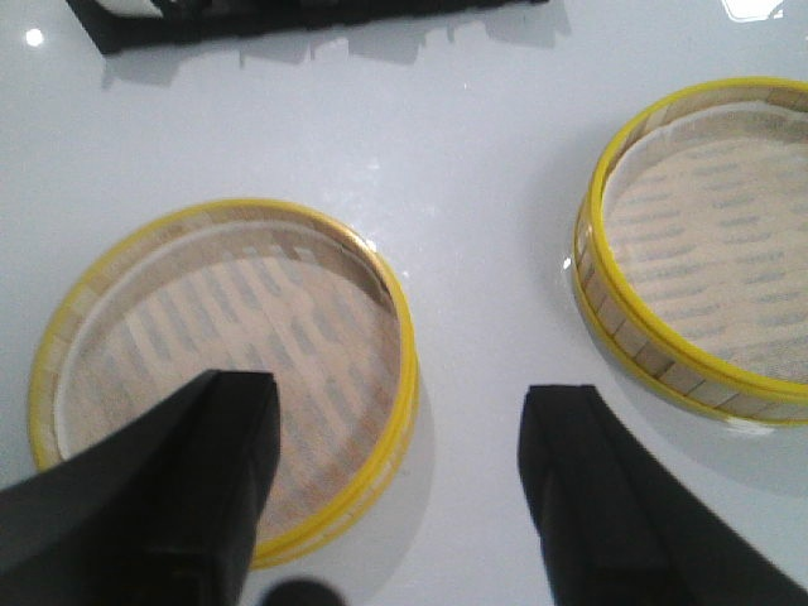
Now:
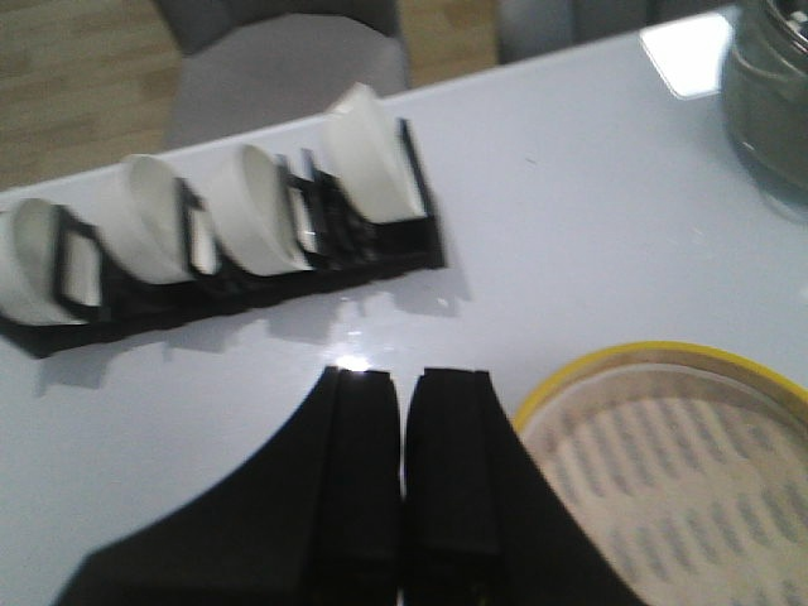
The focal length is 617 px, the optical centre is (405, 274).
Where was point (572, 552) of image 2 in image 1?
on the gripper
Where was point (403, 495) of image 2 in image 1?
on the gripper
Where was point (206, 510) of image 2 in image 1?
on the gripper
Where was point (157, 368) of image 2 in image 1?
[233, 72]
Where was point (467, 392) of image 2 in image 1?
on the gripper
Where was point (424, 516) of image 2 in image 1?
on the gripper
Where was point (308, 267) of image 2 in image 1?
out of view
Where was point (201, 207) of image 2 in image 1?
out of view
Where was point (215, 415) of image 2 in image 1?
[294, 119]
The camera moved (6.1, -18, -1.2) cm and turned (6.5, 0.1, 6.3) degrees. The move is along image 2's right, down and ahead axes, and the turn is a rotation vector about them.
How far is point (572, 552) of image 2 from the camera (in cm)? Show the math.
In image 1: it moves with the camera, so can't triangulate
Depth by eye ≈ 7.2 cm
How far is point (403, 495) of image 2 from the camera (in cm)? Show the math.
In image 1: it moves with the camera, so can't triangulate
Depth by eye ≈ 8.4 cm
